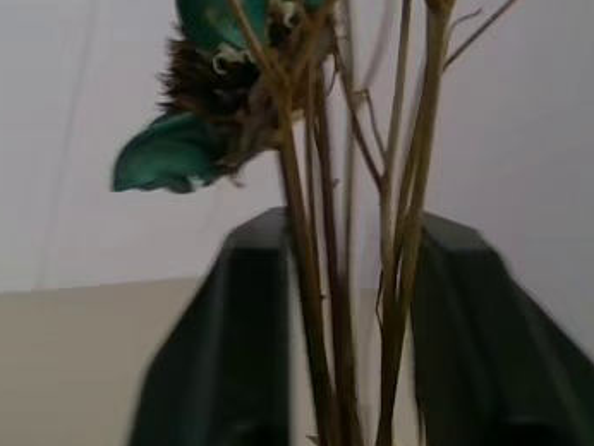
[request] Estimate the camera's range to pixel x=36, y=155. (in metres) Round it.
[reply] 0.57m
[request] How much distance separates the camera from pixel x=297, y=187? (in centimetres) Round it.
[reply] 9cm
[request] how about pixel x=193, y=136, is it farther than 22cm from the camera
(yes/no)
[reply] no
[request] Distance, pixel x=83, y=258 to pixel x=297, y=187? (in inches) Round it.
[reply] 23in
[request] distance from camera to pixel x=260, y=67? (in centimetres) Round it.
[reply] 10cm
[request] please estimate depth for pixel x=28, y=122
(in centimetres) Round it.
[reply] 56cm
